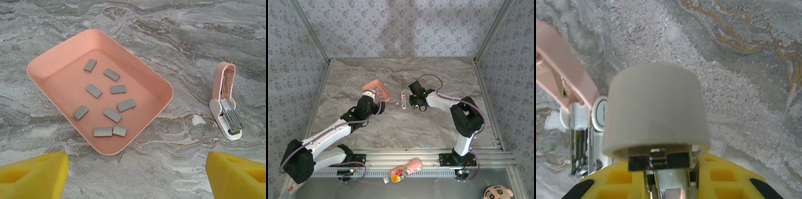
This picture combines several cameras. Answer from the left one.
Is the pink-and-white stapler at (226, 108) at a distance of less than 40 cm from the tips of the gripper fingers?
yep

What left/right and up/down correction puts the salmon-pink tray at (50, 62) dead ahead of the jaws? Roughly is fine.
The offset is 13 cm left and 2 cm up.

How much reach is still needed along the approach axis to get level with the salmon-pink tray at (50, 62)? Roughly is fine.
Roughly 18 cm ahead of the tips.

